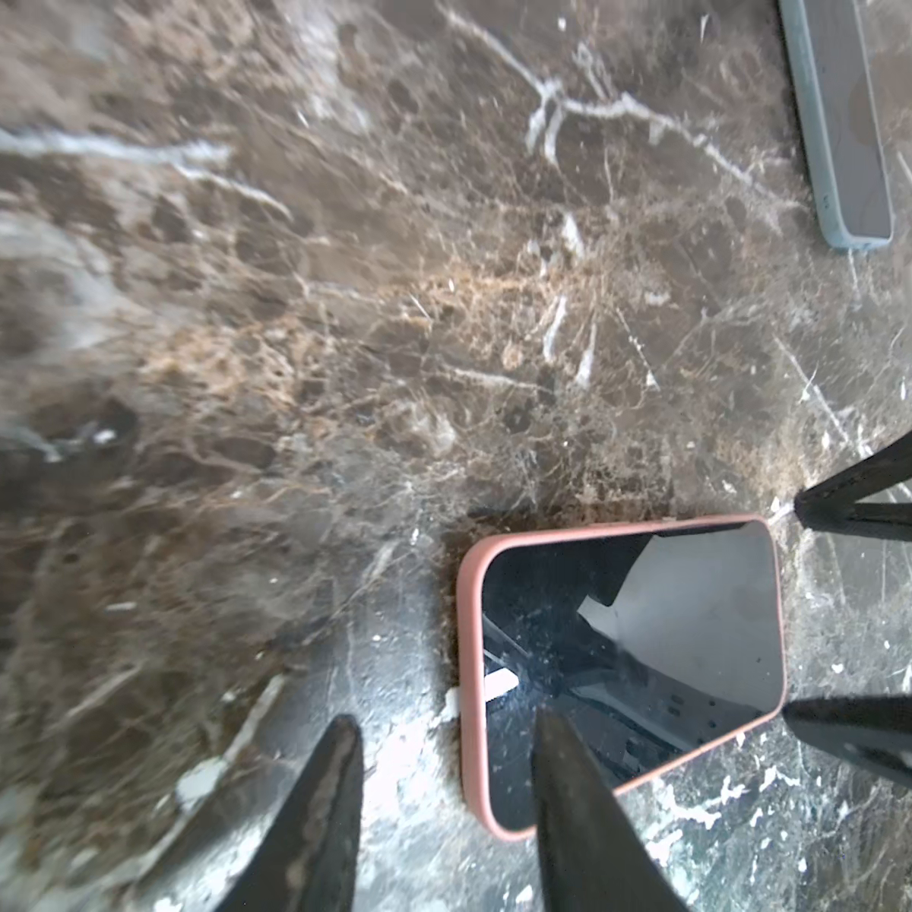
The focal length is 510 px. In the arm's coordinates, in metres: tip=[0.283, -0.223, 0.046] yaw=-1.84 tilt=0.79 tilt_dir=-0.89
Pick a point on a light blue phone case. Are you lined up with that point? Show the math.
Light blue phone case: pixel (846, 142)
Spot straight below the gripper: (363, 698)
Offset right in the picture ≈ 0.272 m
Offset up in the picture ≈ 0.240 m
Picture right, in the arm's axes = (cos(yaw), sin(yaw)) = (cos(-1.84), sin(-1.84)) = (-0.266, -0.964)
Picture up, in the arm's axes = (-sin(yaw), cos(yaw)) = (0.964, -0.266)
Move = offset right × picture right + offset up × picture up = 0.272 × (-0.266, -0.964) + 0.240 × (0.964, -0.266) = (0.159, -0.326) m
Target = tip + move = (0.283, -0.223) + (0.159, -0.326) = (0.442, -0.549) m
Distance to move = √(0.159² + (-0.326)²) = 0.363 m
Lined up (within 0.02 m)? 0.363 ≥ 0.02, so no
